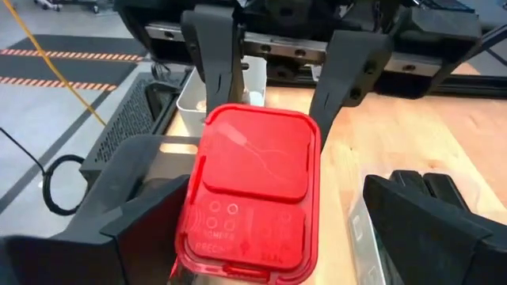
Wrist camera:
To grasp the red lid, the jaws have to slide left.
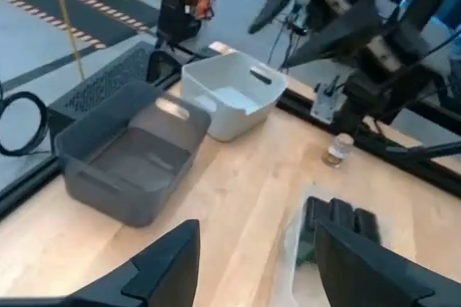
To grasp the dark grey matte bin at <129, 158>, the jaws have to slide left.
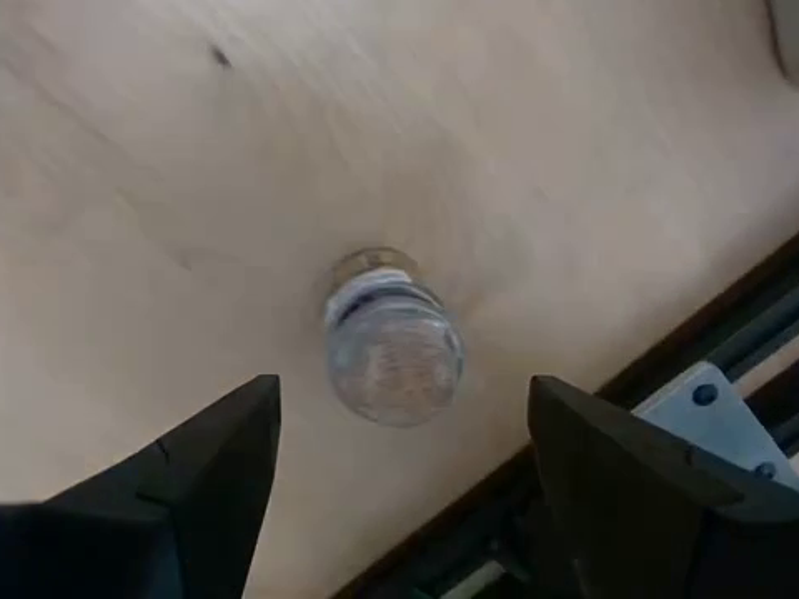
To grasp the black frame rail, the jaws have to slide right.
